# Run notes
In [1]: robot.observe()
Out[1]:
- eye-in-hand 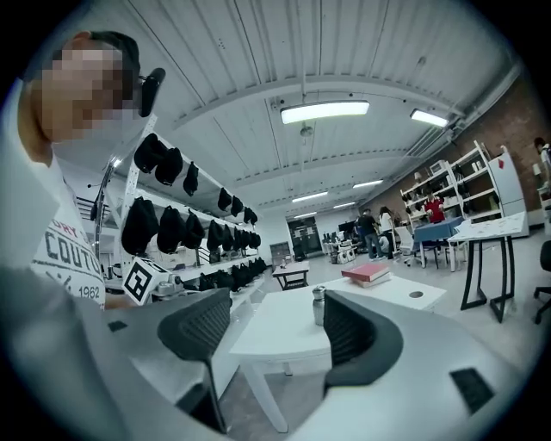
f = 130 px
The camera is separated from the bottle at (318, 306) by 0.39 m.
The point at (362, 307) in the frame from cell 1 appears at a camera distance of 0.05 m.
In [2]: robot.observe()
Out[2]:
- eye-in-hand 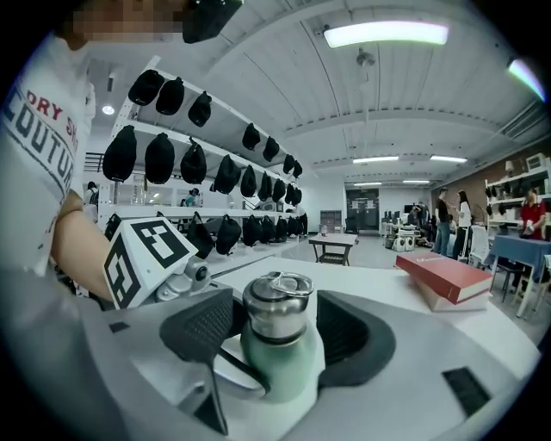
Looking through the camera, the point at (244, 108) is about 1.75 m away.
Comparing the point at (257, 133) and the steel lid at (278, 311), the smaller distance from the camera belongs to the steel lid at (278, 311).
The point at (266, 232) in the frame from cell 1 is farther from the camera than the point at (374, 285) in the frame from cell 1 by 4.33 m.
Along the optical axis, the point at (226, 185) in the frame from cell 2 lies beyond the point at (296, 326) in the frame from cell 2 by 0.70 m.
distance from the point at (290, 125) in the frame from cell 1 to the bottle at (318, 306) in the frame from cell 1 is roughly 2.36 m
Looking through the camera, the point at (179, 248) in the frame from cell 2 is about 0.12 m away.
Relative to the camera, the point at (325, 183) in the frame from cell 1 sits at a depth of 4.19 m.
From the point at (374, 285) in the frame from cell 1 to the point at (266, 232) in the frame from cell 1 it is 4.41 m.
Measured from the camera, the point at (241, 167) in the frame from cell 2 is 1.01 m away.
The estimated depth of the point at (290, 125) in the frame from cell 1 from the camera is 1.78 m.
